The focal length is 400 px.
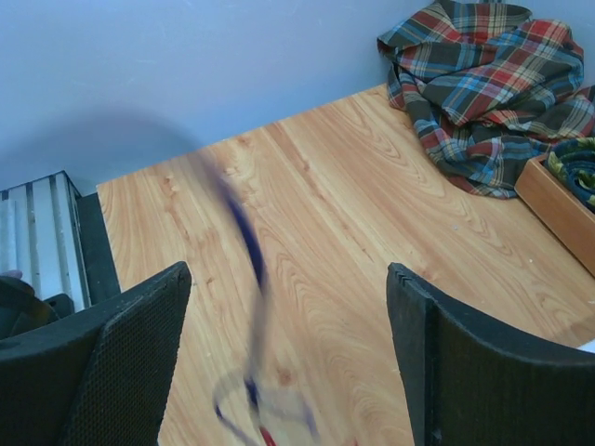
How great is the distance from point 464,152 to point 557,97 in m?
0.177

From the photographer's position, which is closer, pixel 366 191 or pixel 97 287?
pixel 97 287

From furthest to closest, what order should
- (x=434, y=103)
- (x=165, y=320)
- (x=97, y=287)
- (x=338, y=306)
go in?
(x=434, y=103) > (x=97, y=287) > (x=338, y=306) > (x=165, y=320)

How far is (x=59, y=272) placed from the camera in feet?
1.464

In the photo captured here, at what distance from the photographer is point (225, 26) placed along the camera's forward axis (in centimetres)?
51.8

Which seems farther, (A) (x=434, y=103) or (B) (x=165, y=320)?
(A) (x=434, y=103)

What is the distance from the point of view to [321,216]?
0.472m

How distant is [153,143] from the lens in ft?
1.911

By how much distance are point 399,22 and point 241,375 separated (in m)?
0.573

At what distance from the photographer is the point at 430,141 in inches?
19.97

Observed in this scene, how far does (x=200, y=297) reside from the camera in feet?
1.360

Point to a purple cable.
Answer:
[244, 232]

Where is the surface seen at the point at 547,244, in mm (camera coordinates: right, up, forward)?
(270, -24, 425)

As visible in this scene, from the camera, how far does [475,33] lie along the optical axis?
1.988 ft

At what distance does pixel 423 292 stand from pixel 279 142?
478 mm

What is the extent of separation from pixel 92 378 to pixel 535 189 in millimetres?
467

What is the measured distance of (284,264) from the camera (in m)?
0.433

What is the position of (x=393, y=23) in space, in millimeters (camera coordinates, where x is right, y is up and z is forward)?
(154, 318, 629)
